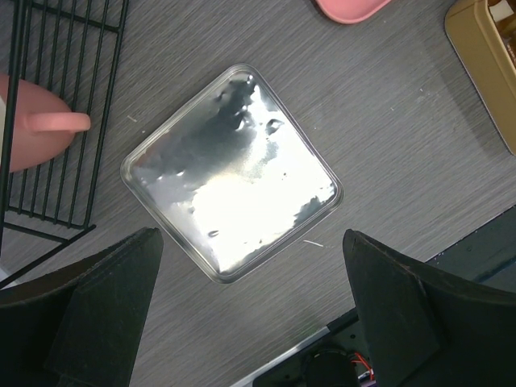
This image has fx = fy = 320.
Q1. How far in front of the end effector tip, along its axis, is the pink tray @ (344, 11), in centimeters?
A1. 25.1 centimetres

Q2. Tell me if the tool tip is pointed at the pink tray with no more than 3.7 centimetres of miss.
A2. Nope

